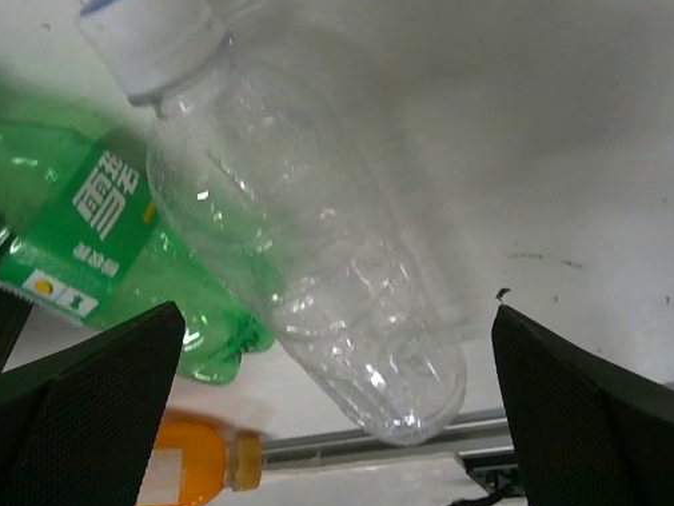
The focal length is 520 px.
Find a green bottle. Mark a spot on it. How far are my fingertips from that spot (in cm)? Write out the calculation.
Where the fingertips would meet: pixel (335, 312), depth ≈ 14.9 cm
Green bottle: pixel (92, 255), depth ≈ 17.3 cm
Ahead = object depth − fingertip depth = 17.3 − 14.9 = 2.4 cm
Right of the fingertips ≈ -8.2 cm
Down from the fingertips ≈ -1.6 cm
Straight-line distance = √(ahead² + right² + down²) = √(2.4² + (-8.2)² + (-1.6)²) = 8.7 cm
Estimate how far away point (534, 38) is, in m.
0.157
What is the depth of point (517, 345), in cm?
12.5
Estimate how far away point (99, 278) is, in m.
0.176
